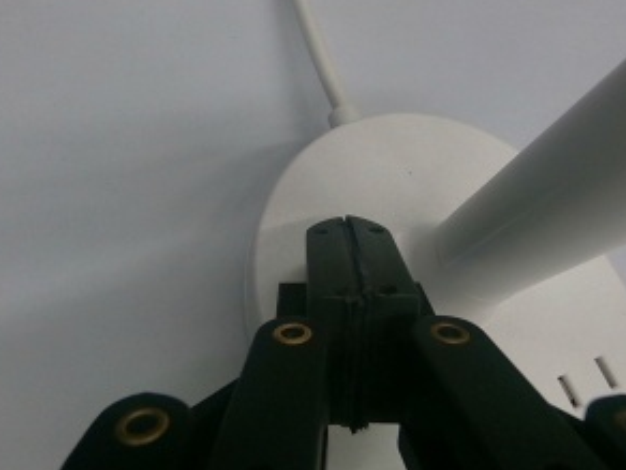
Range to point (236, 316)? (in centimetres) 14 centimeters
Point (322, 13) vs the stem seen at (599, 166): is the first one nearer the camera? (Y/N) N
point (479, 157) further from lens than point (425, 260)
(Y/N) Y
